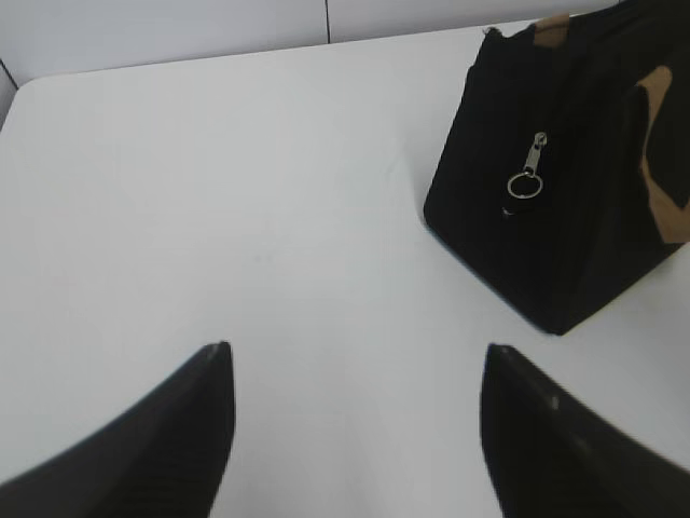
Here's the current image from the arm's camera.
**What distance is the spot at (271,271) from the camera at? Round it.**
approx. 47 cm

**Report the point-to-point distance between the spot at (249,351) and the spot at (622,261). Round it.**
approx. 29 cm

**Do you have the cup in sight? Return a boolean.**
false

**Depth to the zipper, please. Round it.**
approx. 37 cm

